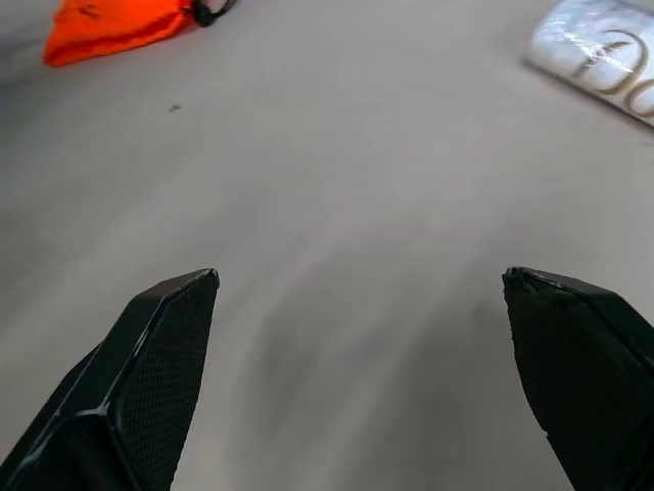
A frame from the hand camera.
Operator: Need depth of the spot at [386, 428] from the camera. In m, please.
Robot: 0.108
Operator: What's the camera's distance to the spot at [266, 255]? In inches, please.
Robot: 6.2
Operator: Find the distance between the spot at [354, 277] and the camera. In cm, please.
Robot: 14.3
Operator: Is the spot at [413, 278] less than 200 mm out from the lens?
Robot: Yes
